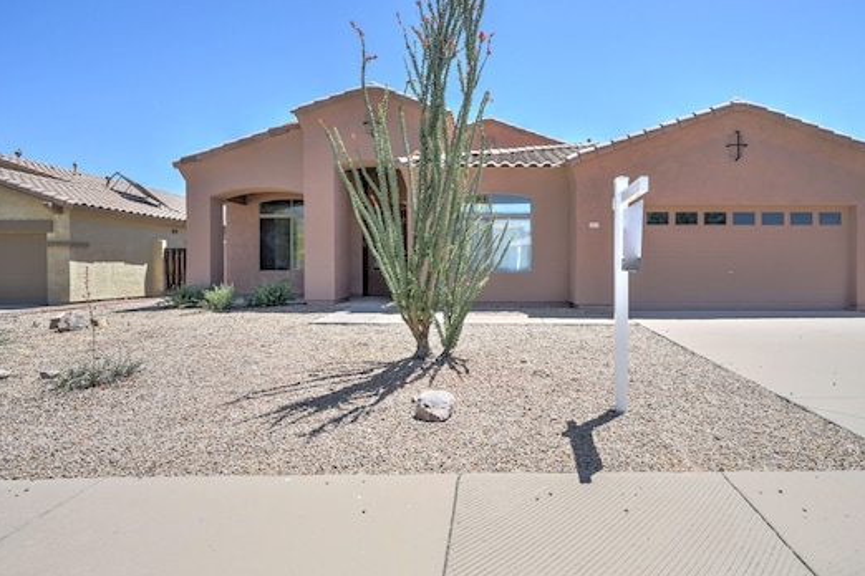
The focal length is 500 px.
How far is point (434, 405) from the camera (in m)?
4.35
